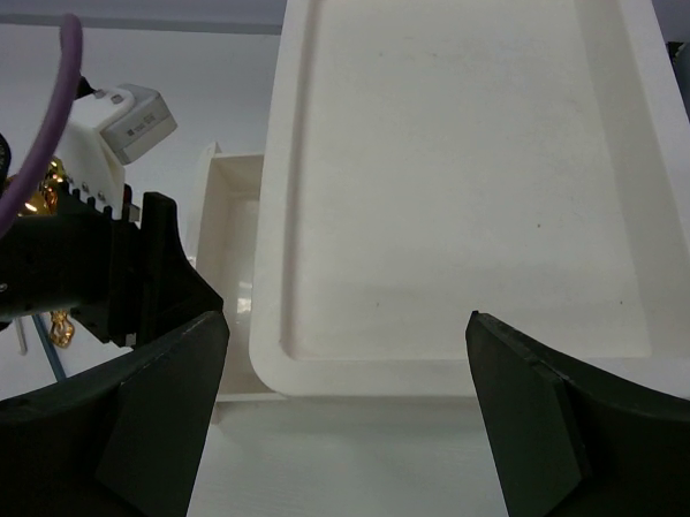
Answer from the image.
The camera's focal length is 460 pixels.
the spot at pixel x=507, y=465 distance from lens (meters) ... 0.110
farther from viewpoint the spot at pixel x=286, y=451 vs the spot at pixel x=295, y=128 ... spot at pixel x=286, y=451
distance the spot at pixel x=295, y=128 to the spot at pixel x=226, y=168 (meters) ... 0.241
